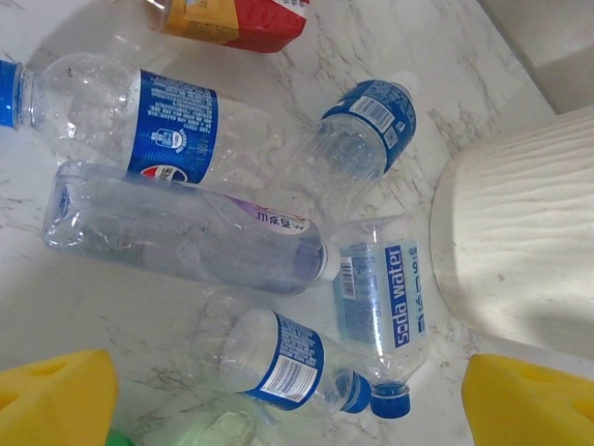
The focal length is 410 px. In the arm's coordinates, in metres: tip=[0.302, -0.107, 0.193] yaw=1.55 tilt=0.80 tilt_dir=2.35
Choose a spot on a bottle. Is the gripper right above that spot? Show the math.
Bottle: at (382, 299)
Where the gripper would land: (115, 300)
Gap right in the picture ~ 0.171 m
Gap up in the picture ~ -0.002 m
Picture right, in the arm's axes = (cos(yaw), sin(yaw)) = (cos(1.55), sin(1.55)) = (0.021, 1.000)
Picture up, in the arm's axes = (-sin(yaw), cos(yaw)) = (-1.000, 0.021)
Move = gap right * picture right + gap up * picture up = 0.171 * (0.021, 1.000) + (-0.002) * (-1.000, 0.021) = (0.006, 0.171) m
Goal = tip + move = (0.302, -0.107) + (0.006, 0.171) = (0.308, 0.064) m
Length of the move = sqrt(0.006**2 + 0.171**2) = 0.171 m
Lined up (within 0.02 m)? 0.171 >= 0.02, so no
